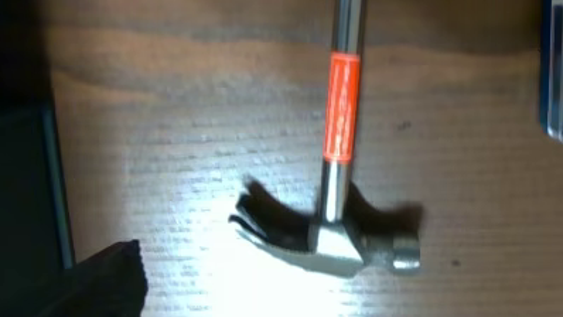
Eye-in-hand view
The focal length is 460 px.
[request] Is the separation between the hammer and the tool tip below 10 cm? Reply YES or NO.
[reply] YES
